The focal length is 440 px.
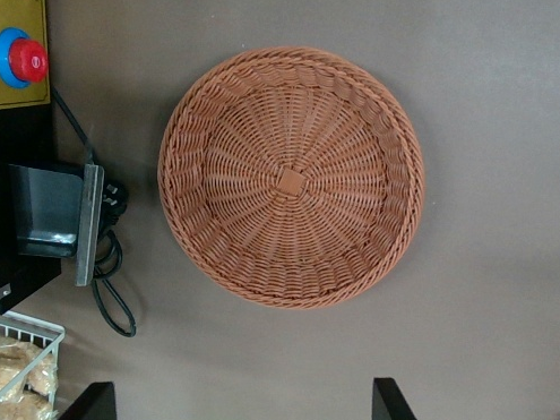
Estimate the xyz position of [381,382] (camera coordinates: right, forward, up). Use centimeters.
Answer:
(3.3, 13.8, -5.6)

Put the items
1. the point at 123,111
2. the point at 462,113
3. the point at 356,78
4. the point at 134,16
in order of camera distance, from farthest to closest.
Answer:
1. the point at 123,111
2. the point at 134,16
3. the point at 462,113
4. the point at 356,78

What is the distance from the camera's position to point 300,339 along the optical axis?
0.603 m

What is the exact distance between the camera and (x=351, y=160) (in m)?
0.500

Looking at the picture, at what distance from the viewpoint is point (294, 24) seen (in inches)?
18.96

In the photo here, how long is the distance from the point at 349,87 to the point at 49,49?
355 mm

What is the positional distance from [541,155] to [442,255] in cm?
15.8

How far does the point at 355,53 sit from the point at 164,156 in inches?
9.33

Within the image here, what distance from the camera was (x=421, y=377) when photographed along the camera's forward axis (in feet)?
1.937

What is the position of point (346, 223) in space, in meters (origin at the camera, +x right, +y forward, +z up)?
(0.081, 0.525, -0.017)

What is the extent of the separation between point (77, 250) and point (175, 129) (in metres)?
0.186

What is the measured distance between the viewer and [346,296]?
1.673 ft

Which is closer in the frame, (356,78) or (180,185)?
(356,78)

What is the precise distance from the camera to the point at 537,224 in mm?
501

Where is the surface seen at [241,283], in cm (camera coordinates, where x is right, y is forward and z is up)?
(-4.6, 53.7, -9.0)

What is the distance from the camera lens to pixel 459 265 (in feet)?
1.744

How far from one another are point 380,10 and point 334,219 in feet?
0.759

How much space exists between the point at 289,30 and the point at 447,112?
19.5 centimetres

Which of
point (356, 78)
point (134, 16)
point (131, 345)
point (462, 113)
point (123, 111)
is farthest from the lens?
point (131, 345)

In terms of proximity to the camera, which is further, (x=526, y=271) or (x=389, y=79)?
(x=526, y=271)

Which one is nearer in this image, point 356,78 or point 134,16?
point 356,78

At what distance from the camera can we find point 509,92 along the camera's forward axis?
46.4cm

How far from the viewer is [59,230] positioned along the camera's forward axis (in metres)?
0.549
